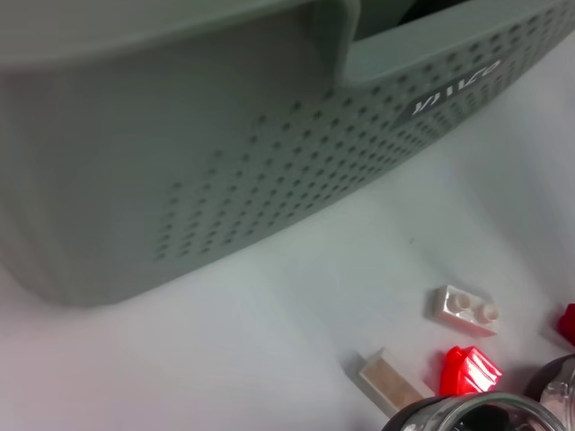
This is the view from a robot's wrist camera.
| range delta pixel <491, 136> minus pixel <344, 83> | 22.1 cm |
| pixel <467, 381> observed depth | 25.8 cm |
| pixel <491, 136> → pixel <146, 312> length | 22.9 cm |
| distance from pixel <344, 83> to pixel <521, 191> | 24.7 cm |
